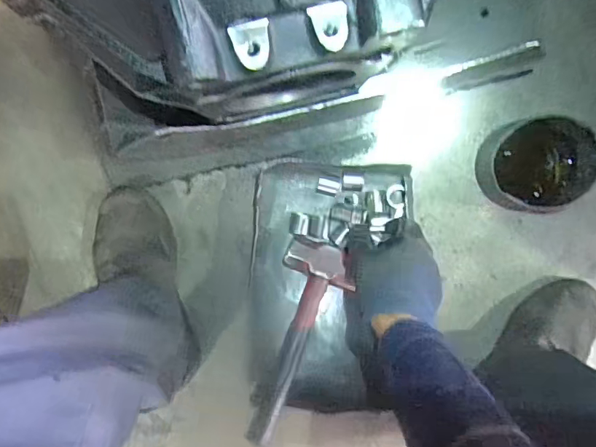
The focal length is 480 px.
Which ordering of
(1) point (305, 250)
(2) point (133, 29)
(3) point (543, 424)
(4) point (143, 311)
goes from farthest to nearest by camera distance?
(1) point (305, 250)
(4) point (143, 311)
(3) point (543, 424)
(2) point (133, 29)

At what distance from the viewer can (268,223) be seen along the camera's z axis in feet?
2.021

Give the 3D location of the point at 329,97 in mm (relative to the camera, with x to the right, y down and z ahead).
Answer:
(33, -131, 495)

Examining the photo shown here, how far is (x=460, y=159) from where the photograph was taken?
2.004 ft

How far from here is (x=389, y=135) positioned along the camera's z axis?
61.0cm

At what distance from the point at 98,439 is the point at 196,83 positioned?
22.9 cm

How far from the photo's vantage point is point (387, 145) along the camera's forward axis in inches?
24.18

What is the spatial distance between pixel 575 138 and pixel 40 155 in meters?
0.678

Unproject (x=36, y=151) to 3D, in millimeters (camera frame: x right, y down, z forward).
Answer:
(-347, -95, 630)

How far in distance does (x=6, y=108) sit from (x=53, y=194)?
0.410ft

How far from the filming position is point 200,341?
0.635 metres

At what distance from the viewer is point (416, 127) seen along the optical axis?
604 mm

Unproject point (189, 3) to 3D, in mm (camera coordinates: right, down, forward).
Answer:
(-64, -129, 278)

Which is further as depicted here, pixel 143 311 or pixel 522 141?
pixel 522 141

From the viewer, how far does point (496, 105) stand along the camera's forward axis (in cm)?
60.3

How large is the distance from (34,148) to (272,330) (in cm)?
39.5

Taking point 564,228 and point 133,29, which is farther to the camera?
point 564,228

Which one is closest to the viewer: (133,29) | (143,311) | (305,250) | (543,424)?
(133,29)

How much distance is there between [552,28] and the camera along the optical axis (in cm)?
59.4

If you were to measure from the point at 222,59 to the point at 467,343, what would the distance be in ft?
1.590

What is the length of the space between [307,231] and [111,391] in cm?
32.5

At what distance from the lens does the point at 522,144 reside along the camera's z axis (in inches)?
23.49
